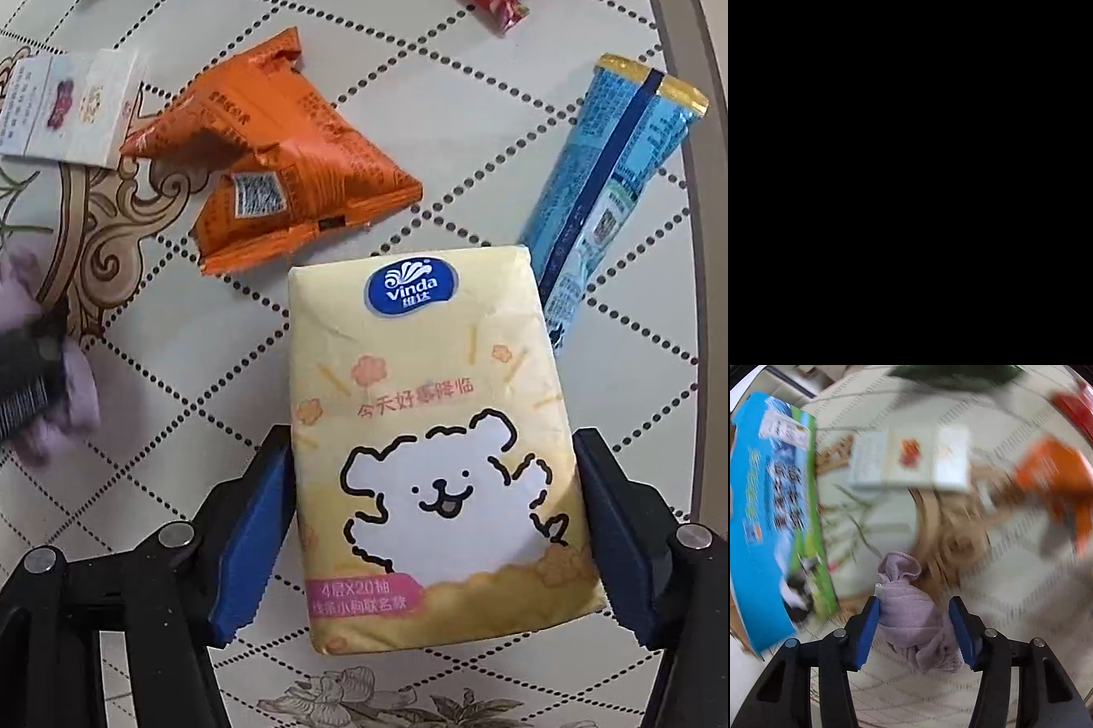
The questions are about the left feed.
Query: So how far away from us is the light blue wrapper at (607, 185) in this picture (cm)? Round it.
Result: around 16 centimetres
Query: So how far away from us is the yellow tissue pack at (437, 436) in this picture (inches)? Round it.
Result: around 4 inches
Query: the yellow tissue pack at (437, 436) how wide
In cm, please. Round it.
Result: around 6 centimetres
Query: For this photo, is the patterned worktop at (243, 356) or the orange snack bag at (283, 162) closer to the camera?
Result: the orange snack bag
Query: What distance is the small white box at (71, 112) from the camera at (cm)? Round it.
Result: around 18 centimetres
